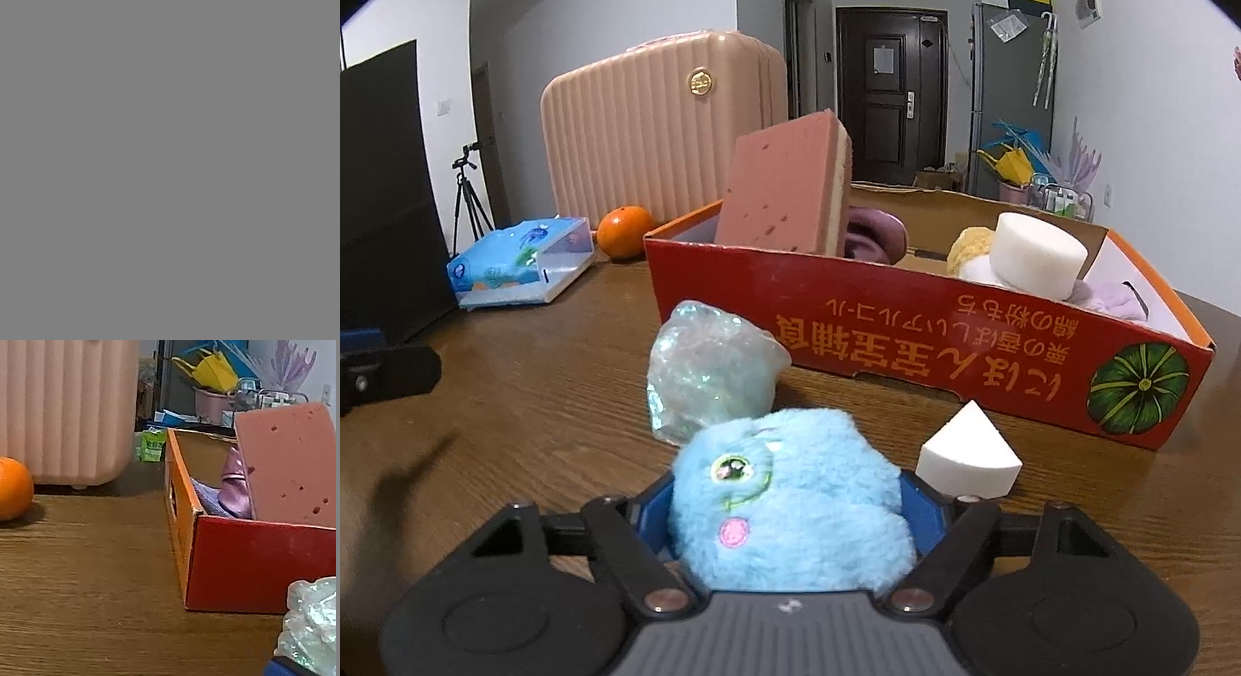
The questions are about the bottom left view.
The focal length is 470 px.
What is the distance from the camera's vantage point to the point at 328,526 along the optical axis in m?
0.295

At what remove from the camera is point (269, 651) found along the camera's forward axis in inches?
11.22

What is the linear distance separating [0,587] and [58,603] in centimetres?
4.6

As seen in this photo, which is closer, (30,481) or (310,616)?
(310,616)

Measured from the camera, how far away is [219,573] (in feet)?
0.997

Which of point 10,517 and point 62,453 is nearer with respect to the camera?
point 10,517

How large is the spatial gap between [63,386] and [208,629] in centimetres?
26.9

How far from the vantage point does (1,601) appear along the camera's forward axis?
0.984 ft

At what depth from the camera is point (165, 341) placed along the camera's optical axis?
9.728ft

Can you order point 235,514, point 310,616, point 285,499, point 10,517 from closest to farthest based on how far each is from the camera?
point 310,616
point 285,499
point 235,514
point 10,517

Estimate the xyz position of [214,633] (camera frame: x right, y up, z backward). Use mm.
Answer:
(31, -80, -297)

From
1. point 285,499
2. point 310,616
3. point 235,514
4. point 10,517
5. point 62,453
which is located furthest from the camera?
point 62,453

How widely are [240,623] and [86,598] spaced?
0.106 meters

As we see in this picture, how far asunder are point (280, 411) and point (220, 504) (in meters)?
0.085

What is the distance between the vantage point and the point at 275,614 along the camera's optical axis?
12.68 inches

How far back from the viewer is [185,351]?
285.6cm

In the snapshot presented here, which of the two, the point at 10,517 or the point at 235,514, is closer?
the point at 235,514

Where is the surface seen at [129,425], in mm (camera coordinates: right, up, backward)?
(-38, 83, -470)

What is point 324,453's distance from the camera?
0.319 metres

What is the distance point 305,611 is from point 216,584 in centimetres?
7.5

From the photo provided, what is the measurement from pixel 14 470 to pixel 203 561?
199 mm

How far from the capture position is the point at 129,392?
455 millimetres

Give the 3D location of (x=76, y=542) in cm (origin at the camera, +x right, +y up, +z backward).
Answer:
(-7.6, -2.9, -39.0)
